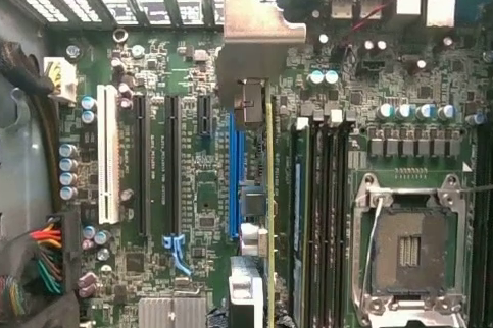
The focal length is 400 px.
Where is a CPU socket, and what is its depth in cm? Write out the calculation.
Location: (411, 250)
Endpoints: (407, 322), (409, 189)
Size in pixels = sqrt((409 - 407)**2 + (322 - 189)**2) = 133 px
Actual size ~ 8.7 cm
Distance from the camera = focal length * actual size / size in pixels = 400 * 8.7 / 133 = 26.2 cm
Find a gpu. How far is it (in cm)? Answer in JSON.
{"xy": [249, 312], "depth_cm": 12.0}
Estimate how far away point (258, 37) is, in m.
0.12
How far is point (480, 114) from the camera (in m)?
0.26
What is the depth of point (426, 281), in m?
0.27
